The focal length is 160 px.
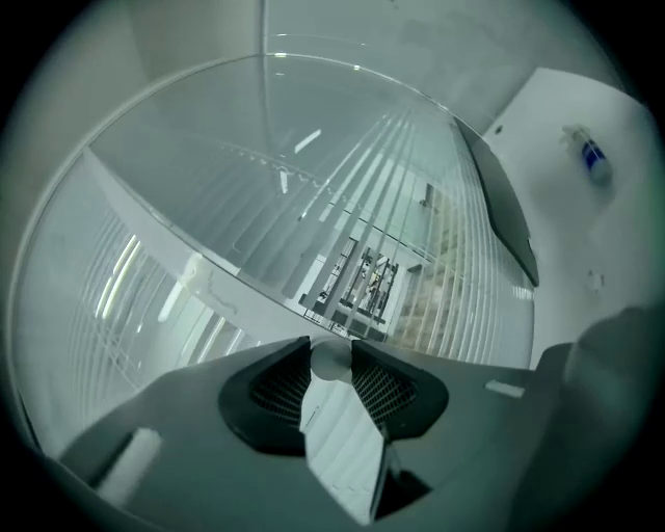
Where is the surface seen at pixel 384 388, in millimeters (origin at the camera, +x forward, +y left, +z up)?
(61, -25, -60)

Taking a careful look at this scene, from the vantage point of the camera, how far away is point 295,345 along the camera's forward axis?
0.271ft

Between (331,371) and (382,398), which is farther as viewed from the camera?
(331,371)

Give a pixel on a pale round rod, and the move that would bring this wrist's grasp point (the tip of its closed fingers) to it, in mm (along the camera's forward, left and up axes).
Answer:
(330, 358), offset (-17, 9, -9)

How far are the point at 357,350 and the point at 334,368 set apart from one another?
2.2cm

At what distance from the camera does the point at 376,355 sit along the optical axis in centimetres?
7.0

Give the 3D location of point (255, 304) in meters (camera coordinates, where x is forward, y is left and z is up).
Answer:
(0.107, 0.057, -0.031)

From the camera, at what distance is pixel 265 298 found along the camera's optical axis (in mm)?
110

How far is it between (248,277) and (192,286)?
5.0 cm

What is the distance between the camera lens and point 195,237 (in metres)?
0.135

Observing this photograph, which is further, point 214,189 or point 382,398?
point 214,189

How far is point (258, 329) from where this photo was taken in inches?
3.97

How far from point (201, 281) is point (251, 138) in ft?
0.779

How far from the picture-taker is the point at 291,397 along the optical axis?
68 mm

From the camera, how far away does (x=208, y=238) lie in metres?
0.138

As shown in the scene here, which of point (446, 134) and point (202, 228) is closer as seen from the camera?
point (202, 228)

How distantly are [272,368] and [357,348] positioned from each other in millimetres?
49

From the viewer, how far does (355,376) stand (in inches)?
3.50
